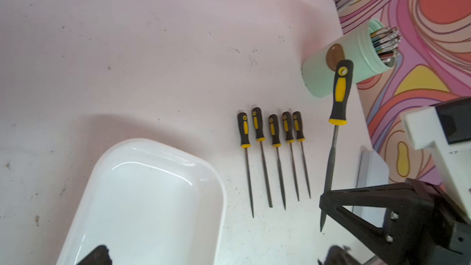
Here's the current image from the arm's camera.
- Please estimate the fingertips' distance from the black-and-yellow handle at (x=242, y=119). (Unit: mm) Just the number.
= 323
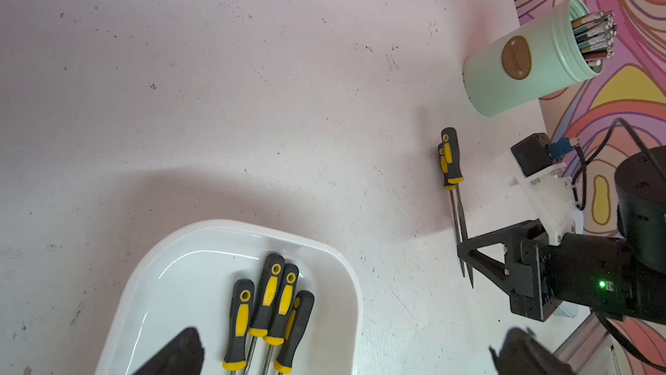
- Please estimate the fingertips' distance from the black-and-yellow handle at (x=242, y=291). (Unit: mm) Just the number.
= 180
